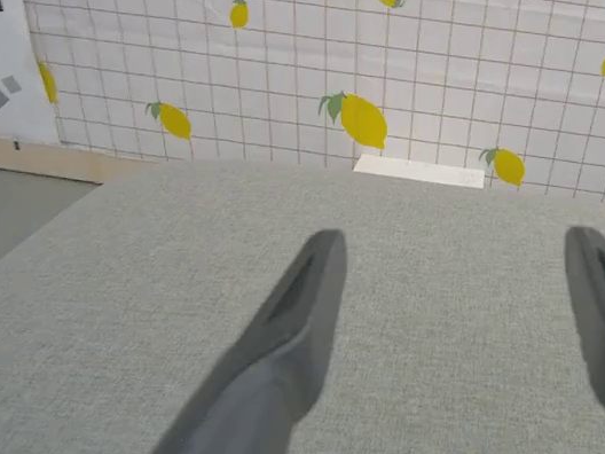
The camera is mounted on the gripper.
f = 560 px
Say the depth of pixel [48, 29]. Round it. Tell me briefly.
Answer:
Maybe 41 inches.
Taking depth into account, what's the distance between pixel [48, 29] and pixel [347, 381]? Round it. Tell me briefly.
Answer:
It comes to 39 inches.
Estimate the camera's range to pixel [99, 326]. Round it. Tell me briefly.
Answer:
It's about 13 inches away.
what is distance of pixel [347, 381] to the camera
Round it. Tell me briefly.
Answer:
About 11 inches.
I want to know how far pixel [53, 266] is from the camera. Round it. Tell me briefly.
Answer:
I'd estimate 15 inches.
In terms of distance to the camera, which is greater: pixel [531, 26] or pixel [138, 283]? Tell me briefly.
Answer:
It's pixel [531, 26].
